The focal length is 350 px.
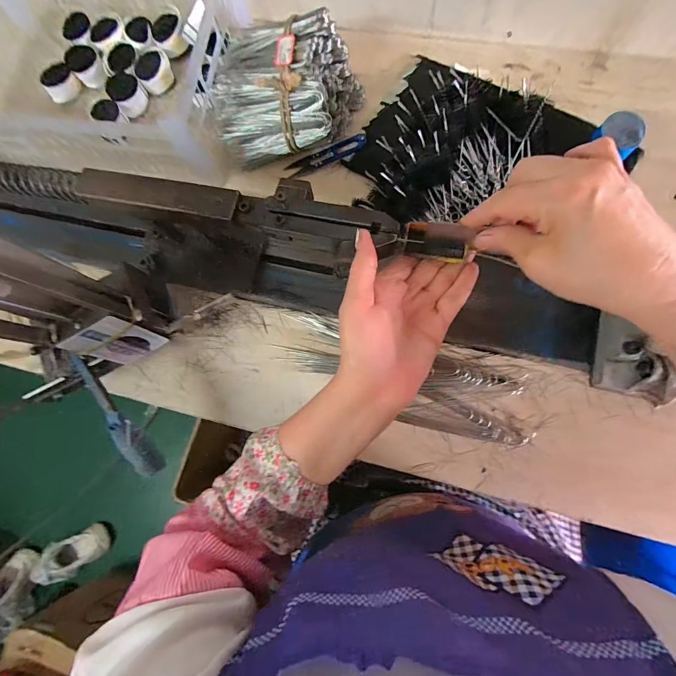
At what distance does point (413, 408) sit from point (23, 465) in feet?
4.129

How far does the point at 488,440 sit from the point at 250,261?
35.2cm

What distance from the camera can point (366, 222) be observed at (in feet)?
0.960

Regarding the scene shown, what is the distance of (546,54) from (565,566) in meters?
0.608

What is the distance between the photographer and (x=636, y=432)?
1.288ft

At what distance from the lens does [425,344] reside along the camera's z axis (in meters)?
0.274

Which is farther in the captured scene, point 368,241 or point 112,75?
point 112,75

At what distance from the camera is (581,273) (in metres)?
0.206

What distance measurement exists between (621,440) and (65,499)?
153.5 centimetres

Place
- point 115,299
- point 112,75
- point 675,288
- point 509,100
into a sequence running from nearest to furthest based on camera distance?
1. point 675,288
2. point 115,299
3. point 509,100
4. point 112,75

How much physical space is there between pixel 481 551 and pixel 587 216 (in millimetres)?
225

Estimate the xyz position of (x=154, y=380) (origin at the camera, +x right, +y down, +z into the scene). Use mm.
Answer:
(-241, 56, 457)

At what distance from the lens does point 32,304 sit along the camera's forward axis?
10.51 inches

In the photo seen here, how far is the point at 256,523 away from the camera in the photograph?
0.282 m

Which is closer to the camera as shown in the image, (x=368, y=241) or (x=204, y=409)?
(x=368, y=241)

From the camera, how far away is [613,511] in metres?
0.384

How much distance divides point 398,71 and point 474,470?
21.31 inches

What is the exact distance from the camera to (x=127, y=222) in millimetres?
420

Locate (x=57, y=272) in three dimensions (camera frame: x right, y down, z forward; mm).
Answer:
(-208, -48, 259)

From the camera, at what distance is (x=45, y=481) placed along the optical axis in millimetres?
1116

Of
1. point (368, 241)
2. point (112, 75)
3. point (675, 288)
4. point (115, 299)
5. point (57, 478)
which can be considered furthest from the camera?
point (57, 478)

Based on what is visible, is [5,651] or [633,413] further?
[5,651]

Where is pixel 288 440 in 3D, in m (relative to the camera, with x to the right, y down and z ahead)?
(-0.040, 0.083, 0.282)
